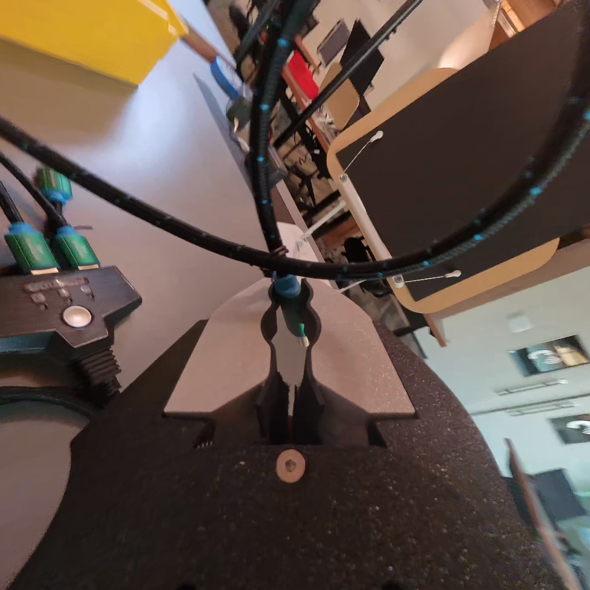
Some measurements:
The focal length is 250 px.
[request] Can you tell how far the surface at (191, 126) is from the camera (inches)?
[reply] Approx. 16.6 inches.
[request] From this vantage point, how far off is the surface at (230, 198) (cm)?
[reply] Approx. 41.8 centimeters.
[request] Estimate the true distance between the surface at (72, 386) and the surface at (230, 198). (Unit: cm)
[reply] Approx. 34.0 centimeters.
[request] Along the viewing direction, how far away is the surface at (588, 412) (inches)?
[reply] Approx. 137.2 inches.
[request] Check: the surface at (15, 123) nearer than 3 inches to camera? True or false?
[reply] False.
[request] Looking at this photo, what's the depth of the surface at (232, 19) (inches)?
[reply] Approx. 89.1 inches.
